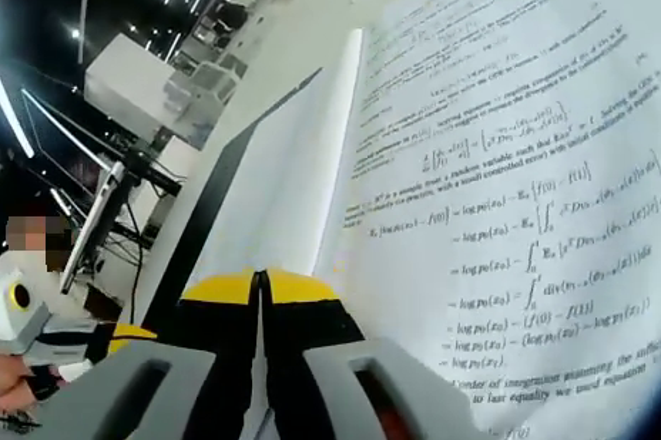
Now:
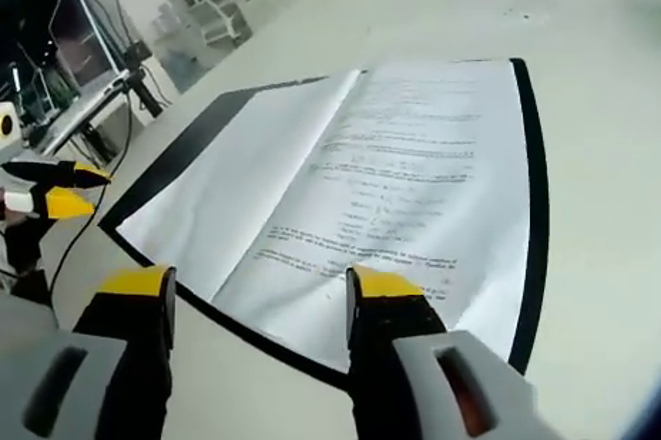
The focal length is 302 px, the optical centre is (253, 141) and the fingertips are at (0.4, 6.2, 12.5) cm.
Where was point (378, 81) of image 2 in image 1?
[393, 26]
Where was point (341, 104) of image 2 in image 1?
[357, 77]
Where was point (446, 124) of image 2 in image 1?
[533, 13]
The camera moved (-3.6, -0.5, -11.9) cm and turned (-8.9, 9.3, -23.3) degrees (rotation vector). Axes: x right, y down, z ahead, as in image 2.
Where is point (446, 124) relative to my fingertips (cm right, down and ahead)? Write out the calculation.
Match in image 1: (533, 13)
Lens distortion: too large to triangulate
Estimated depth ≈ 20.6 cm
Right of the camera ≈ 15.5 cm
Down from the camera ≈ -1.4 cm
From the fingertips = (right, down, depth) - fingertips = (15.5, -1.4, 20.6) - (0.4, 6.2, 12.5) = (15.1, -7.6, 8.1) cm
If I closed now, would that point be between the fingertips? no
